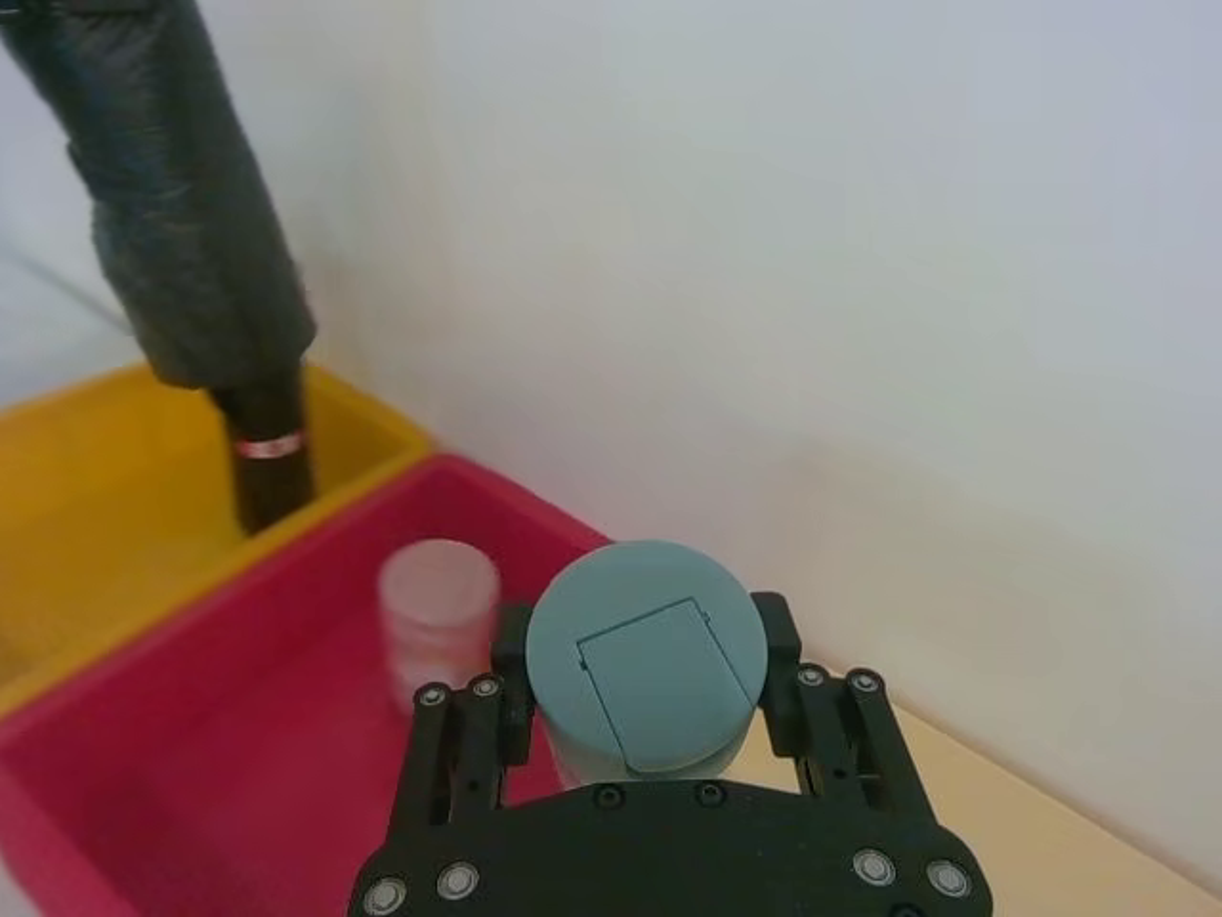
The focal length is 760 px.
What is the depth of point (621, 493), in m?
0.370
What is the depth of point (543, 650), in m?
0.153
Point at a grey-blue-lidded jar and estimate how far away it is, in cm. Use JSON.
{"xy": [646, 644], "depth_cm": 15.2}
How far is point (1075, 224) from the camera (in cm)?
21.6
